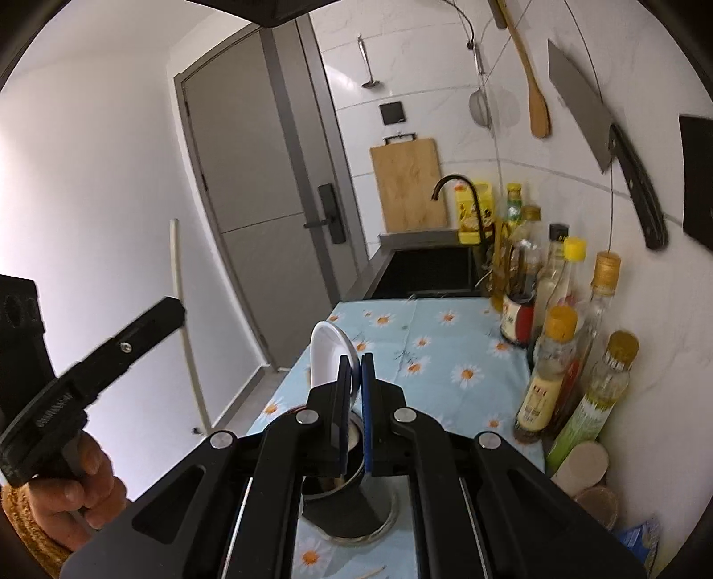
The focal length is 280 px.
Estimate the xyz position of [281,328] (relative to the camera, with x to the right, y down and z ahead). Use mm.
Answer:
(-452, 205, 1674)

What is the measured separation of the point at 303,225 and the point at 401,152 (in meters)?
0.583

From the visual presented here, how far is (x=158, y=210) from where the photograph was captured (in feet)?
3.756

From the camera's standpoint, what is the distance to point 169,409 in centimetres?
115.0

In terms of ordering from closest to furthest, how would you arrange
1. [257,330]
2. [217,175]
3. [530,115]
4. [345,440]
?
[345,440]
[530,115]
[217,175]
[257,330]

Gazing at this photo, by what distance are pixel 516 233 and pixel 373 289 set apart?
47.5 centimetres

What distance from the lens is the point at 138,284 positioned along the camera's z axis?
1.058 metres

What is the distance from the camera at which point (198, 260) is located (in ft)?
4.679

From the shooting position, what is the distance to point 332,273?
53.40 inches

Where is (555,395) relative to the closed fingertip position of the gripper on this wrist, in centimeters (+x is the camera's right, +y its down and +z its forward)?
(23.0, 7.8, 10.7)

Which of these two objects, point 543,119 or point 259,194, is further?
point 259,194

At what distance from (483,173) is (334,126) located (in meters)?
0.625

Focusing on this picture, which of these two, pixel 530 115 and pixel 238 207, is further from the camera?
pixel 238 207

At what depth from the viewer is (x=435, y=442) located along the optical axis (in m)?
0.066

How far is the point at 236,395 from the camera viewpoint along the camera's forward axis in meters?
1.655

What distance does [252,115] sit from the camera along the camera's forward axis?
104.2 cm

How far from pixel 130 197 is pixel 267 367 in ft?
4.856

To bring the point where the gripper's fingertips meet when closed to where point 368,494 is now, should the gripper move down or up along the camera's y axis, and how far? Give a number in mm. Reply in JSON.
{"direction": "down", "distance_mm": 131}

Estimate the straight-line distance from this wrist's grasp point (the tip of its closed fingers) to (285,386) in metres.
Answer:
0.431

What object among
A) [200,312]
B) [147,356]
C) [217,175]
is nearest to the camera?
[147,356]

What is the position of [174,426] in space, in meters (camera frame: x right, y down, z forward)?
(-1.000, 0.733, 1.159)

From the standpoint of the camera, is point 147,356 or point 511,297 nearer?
point 511,297

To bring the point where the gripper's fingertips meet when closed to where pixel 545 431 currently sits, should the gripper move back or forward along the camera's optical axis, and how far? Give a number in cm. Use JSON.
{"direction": "forward", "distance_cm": 13.7}

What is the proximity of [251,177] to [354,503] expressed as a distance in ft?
4.575

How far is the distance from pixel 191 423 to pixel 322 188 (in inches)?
58.03

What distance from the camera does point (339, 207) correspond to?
116.7 cm

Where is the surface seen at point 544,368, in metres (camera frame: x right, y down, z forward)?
(0.206, 0.079, 0.237)
